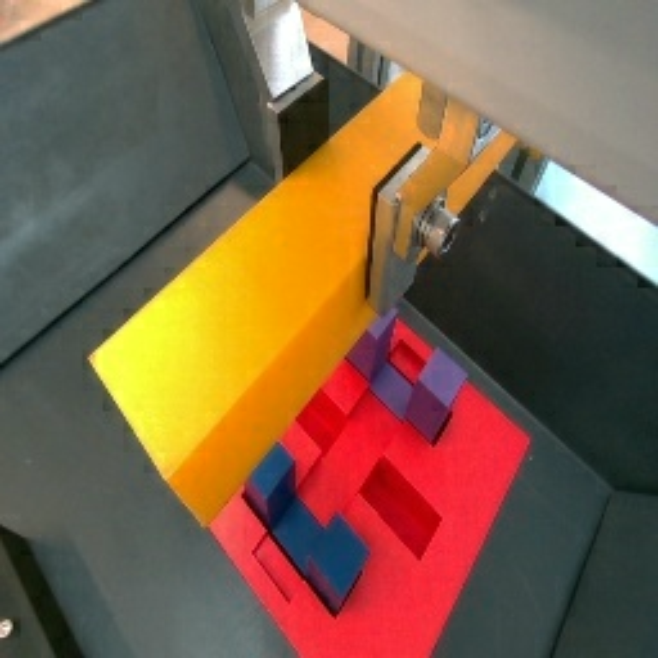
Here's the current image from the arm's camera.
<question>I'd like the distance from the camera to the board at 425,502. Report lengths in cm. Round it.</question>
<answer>34 centimetres</answer>
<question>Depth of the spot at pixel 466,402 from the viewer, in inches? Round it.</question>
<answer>15 inches</answer>
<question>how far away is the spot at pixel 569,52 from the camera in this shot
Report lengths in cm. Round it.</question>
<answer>6 centimetres</answer>
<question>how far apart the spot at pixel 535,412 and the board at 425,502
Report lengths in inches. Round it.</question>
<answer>7 inches</answer>
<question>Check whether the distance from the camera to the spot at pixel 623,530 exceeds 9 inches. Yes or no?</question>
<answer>yes</answer>
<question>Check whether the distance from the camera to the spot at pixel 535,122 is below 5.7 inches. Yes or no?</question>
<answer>yes</answer>
